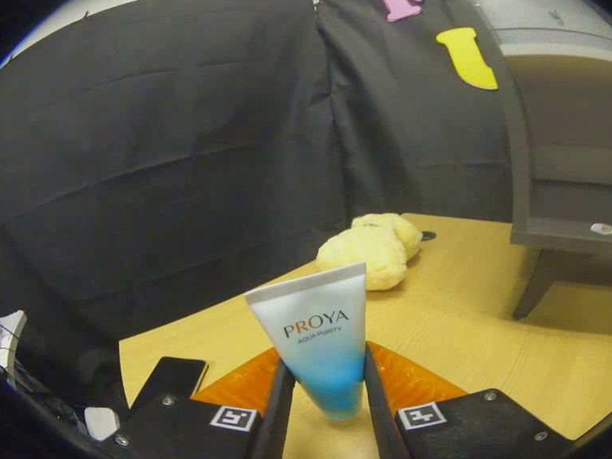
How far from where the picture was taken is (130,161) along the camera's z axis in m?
0.62

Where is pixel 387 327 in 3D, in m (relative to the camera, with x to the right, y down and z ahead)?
(0.087, 0.123, 0.259)

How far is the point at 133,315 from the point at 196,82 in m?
0.88

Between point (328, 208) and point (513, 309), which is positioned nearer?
point (513, 309)

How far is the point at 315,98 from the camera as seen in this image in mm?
883

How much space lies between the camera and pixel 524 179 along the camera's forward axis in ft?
0.52

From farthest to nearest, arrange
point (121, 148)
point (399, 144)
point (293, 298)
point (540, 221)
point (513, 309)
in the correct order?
point (399, 144)
point (121, 148)
point (513, 309)
point (540, 221)
point (293, 298)

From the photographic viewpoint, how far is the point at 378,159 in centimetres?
84.2

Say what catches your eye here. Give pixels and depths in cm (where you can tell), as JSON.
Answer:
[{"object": "yellow plush toy", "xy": [366, 253]}, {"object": "grey cabinet", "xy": [602, 198]}, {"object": "cosmetic tube", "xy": [316, 335], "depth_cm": 10.4}]

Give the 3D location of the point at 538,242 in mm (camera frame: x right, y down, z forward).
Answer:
(202, 13, 164)

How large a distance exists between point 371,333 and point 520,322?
168 mm

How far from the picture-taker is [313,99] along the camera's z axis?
87.9 centimetres

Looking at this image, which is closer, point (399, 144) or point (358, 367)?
point (358, 367)

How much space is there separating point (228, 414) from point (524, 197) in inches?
10.08

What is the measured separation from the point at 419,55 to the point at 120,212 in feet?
3.69

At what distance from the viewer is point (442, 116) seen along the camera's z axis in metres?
0.68

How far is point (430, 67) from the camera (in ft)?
2.15

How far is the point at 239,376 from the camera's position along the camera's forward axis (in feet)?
0.34
